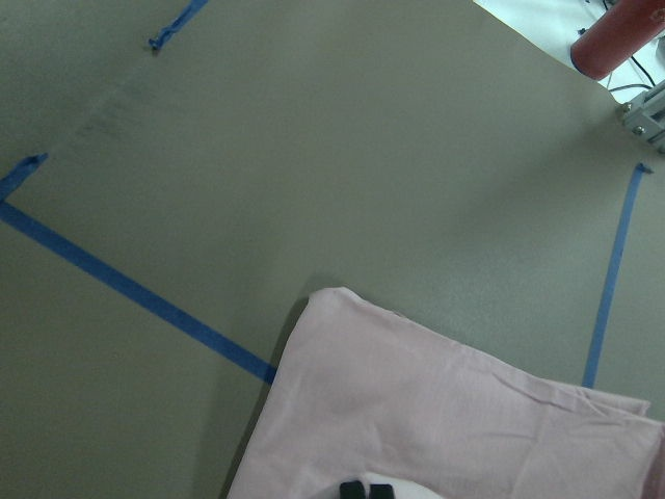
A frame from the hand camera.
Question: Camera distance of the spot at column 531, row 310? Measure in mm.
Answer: 365 millimetres

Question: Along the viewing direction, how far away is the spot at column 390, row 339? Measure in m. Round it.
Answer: 0.32 metres

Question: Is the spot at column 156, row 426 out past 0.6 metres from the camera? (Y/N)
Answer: N

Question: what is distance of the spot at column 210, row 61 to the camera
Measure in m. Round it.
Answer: 0.35 metres

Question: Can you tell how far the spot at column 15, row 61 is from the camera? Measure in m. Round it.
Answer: 0.31 metres

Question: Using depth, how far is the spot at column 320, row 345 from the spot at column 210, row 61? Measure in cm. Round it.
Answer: 22 centimetres

